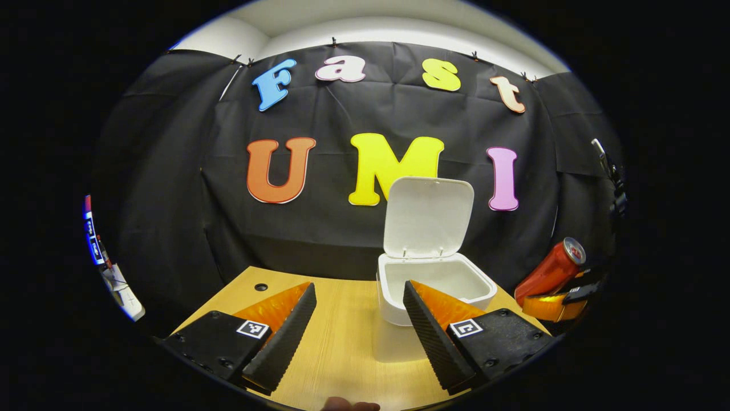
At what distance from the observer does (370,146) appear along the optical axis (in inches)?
24.55

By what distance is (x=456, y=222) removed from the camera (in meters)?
0.38

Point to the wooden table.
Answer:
[342,353]

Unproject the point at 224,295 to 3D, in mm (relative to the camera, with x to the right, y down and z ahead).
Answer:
(-495, 353, 437)

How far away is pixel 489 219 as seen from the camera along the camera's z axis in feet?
2.03

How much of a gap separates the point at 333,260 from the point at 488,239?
0.66 meters

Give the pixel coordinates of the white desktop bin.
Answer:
(393,311)

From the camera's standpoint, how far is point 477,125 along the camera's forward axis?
1.908 ft

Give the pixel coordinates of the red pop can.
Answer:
(550, 271)

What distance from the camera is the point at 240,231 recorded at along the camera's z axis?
25.08 inches

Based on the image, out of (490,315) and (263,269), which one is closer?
(490,315)

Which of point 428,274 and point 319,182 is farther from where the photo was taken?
point 319,182

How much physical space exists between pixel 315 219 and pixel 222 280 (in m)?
0.62

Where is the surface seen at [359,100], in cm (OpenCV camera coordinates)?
(-1.5, -47.0, 59.0)

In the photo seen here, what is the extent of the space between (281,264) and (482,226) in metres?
0.86

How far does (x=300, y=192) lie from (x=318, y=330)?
1.733ft

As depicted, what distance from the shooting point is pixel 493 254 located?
649 millimetres

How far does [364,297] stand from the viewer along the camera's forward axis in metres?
0.58

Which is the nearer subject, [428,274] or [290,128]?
[428,274]

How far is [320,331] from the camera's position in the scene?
39.4 centimetres
